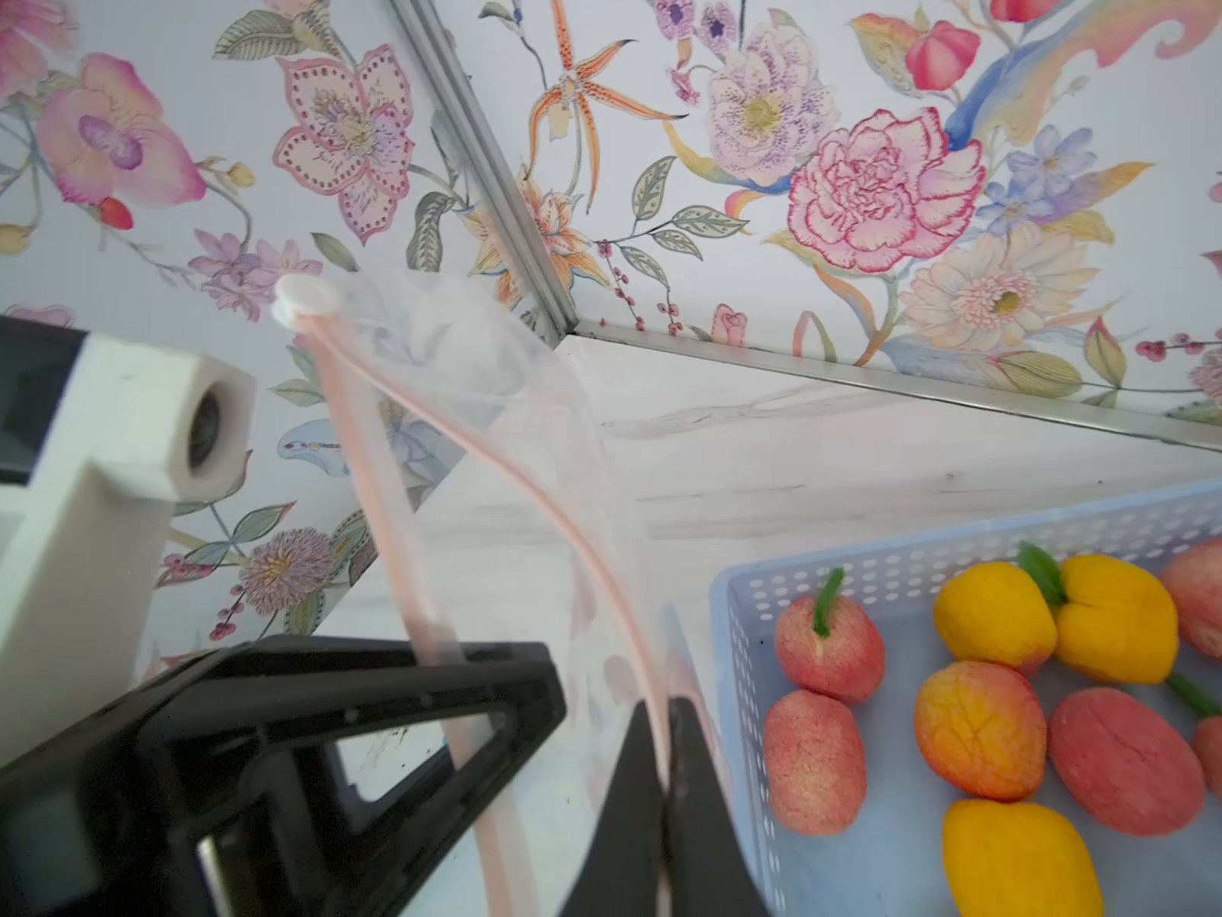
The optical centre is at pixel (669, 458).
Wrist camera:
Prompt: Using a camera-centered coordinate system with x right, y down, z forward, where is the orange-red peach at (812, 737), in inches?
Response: [3.4, 6.2, 11.4]

